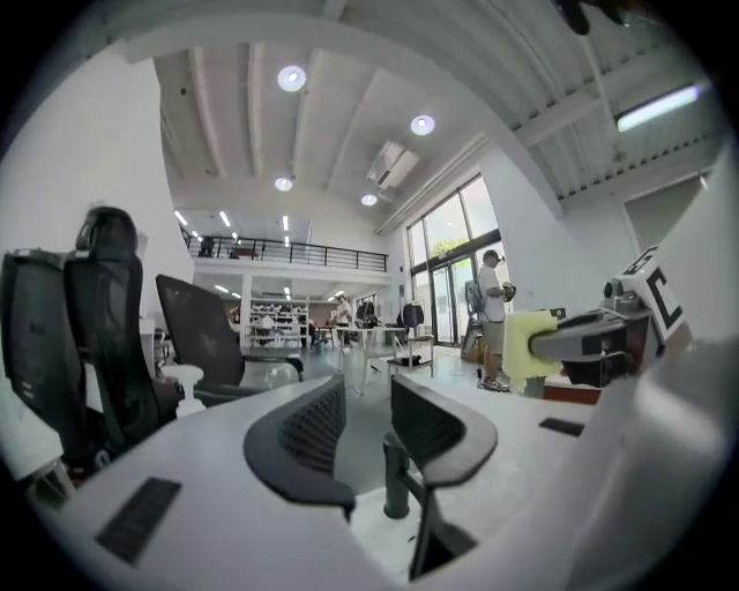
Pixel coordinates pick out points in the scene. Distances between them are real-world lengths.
distance from the spot at pixel (438, 279) to the spot at pixel (367, 432)	4.71 m
Euclidean the spot at pixel (351, 139)–the spot at pixel (522, 245)	5.04 m
the spot at pixel (336, 218)/the spot at pixel (276, 159) closer to camera	the spot at pixel (276, 159)
camera-nearest of the spot at pixel (522, 245) and the spot at pixel (296, 164)	the spot at pixel (522, 245)
Euclidean the spot at pixel (276, 159)–the spot at pixel (336, 218)	2.96 m
camera-to-spot at pixel (351, 139) distance	4.04 m
closer to camera (the spot at pixel (438, 279) vs the spot at pixel (367, 432))	the spot at pixel (367, 432)
